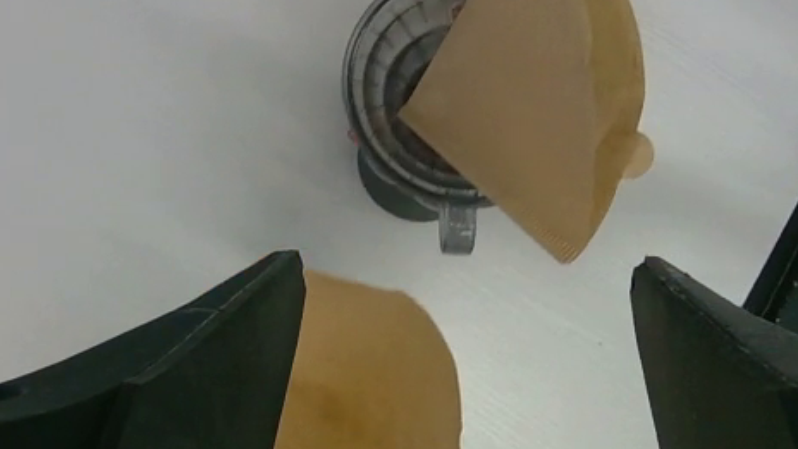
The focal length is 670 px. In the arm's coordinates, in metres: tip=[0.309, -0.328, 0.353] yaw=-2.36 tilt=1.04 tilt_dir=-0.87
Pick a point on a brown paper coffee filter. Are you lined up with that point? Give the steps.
Brown paper coffee filter: pixel (528, 97)
Going straight down, the gripper lands at: (409, 294)
Offset right in the picture ≈ 0.036 m
Offset up in the picture ≈ 0.070 m
Picture right, in the arm's axes = (cos(yaw), sin(yaw)) = (cos(-2.36), sin(-2.36)) = (-0.710, -0.704)
Picture up, in the arm's axes = (-sin(yaw), cos(yaw)) = (0.704, -0.710)
Move = offset right * picture right + offset up * picture up = 0.036 * (-0.710, -0.704) + 0.070 * (0.704, -0.710) = (0.024, -0.075) m
Target = tip + move = (0.309, -0.328) + (0.024, -0.075) = (0.333, -0.403) m
Distance to move = sqrt(0.024^2 + (-0.075)^2) = 0.079 m
Lined up (within 0.02 m)? 0.079 >= 0.02, so no
